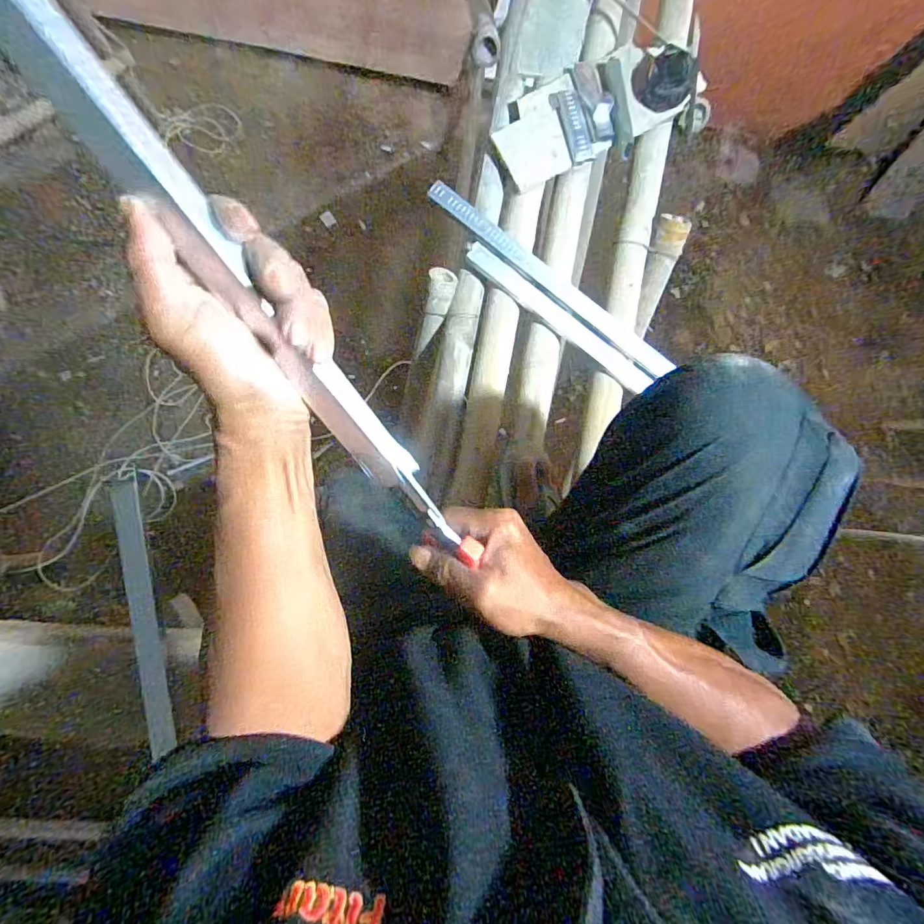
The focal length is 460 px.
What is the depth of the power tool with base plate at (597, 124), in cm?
71.6
